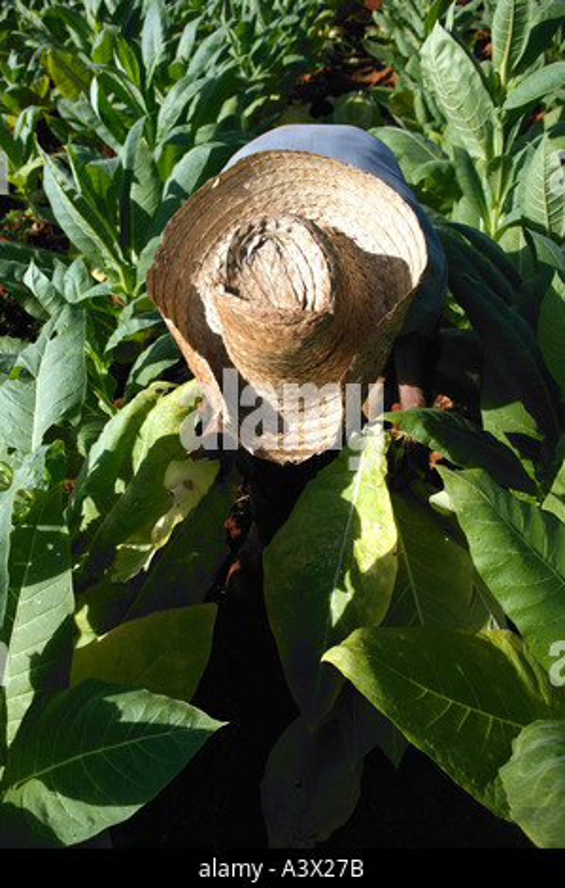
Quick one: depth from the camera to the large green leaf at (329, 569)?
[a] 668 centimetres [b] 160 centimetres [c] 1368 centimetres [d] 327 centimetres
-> b
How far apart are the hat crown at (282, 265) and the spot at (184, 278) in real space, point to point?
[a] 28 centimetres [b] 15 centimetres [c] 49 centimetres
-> b
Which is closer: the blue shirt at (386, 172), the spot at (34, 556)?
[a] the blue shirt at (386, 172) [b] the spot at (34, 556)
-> b
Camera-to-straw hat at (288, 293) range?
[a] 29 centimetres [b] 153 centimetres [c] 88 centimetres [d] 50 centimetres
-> b
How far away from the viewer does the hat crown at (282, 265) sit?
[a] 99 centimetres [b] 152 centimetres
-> b
